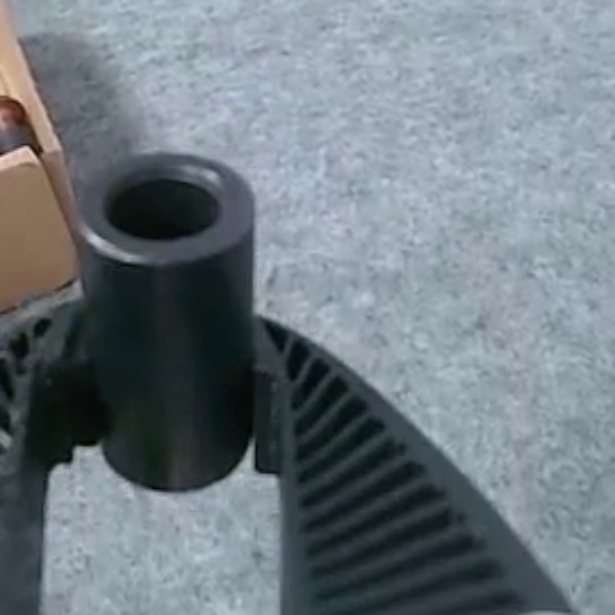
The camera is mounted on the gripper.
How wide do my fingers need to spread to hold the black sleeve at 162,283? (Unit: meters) 0.019 m
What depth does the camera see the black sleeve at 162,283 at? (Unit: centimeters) 10.9 cm
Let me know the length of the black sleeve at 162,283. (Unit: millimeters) 43 mm
